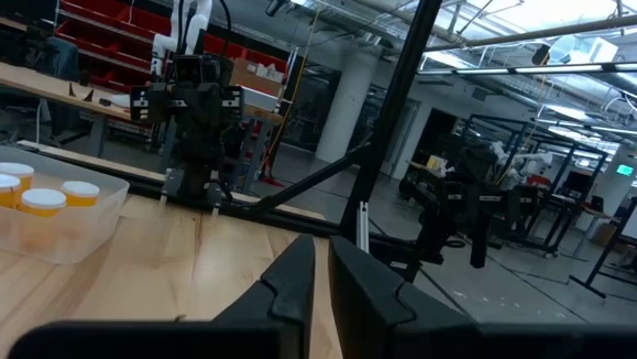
Input: Forward distance along the gripper's pointing direction, fingertips to the white cap seen at 40,198?
Output: 30 cm
Input: In the left-right direction, how far is the white cap seen at 40,198 from the fingers?
Output: left 32 cm
